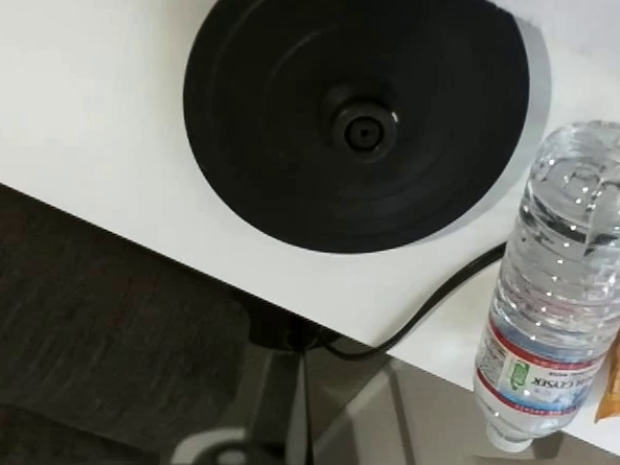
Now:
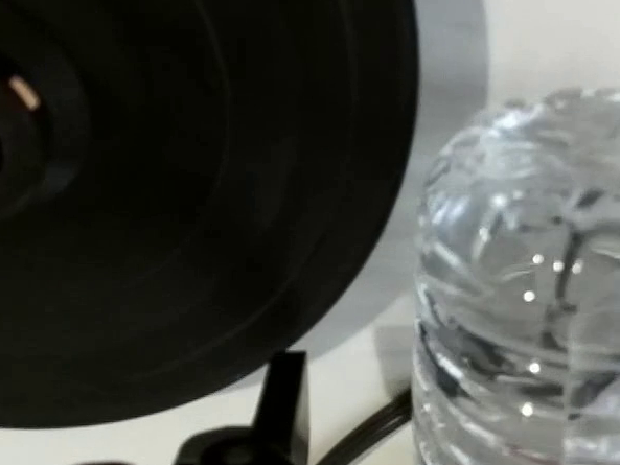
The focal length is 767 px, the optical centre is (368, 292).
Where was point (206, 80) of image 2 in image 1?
[447, 111]
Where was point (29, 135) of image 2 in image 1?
[394, 132]
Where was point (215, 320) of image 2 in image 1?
[425, 208]
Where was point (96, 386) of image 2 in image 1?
[366, 235]
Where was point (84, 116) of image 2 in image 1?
[403, 123]
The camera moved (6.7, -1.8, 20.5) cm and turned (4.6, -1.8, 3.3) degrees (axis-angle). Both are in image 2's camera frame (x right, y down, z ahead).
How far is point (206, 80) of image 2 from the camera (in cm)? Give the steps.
Match in image 1: (447, 111)
Lens distortion: small
Without the rotation = (447, 111) rotated by (-4.6, 1.8, -3.3) degrees = (461, 170)
Shift in x = 461 - 206 = 255 px
Pixels from centre = 461 - 368 = 93 px
Depth = (focal length * move right - pixels from centre * move ahead) / shift = (767 * 6.7 - 93 * 20.5) / 255 = (5138.9 - 1906.5) / 255 = 3232.4 / 255 = 12.7 cm
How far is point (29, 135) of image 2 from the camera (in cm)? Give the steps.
Match in image 1: (394, 132)
Lens distortion: small
Without the rotation = (394, 132) rotated by (-4.6, 1.8, -3.3) degrees = (410, 193)
Shift in x = 410 - 29 = 381 px
Pixels from centre = 410 - 368 = 42 px
Depth = (focal length * move right - pixels from centre * move ahead) / shift = (767 * 6.7 - 42 * 20.5) / 381 = (5138.9 - 861) / 381 = 4277.9 / 381 = 11.2 cm
